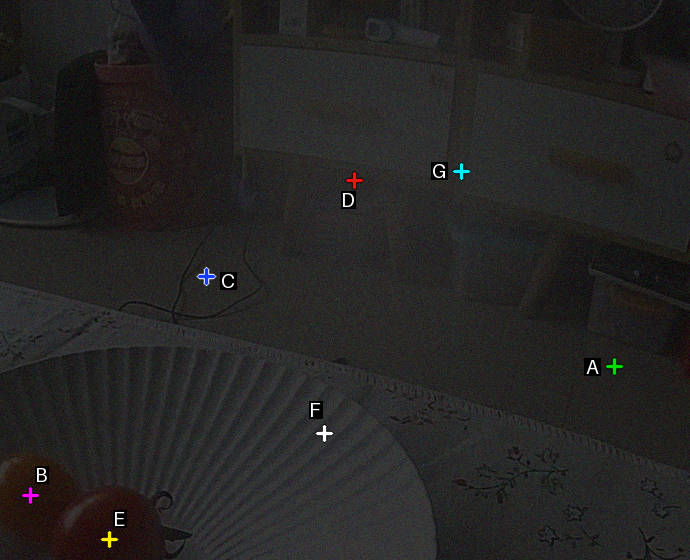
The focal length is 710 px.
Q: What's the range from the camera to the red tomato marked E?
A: ~20.4 centimeters
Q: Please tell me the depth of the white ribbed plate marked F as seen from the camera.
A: ~26.0 centimeters
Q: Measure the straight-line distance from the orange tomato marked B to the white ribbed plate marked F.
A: ~10.9 centimeters
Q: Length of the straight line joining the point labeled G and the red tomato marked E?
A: ~95.4 centimeters
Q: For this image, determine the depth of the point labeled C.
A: ~120.8 centimeters
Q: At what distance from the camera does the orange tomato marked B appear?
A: ~21.6 centimeters
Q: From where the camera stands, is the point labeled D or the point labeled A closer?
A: The point labeled A
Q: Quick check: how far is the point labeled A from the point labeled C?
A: ~68.4 centimeters
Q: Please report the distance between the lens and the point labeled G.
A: ~108.9 centimeters
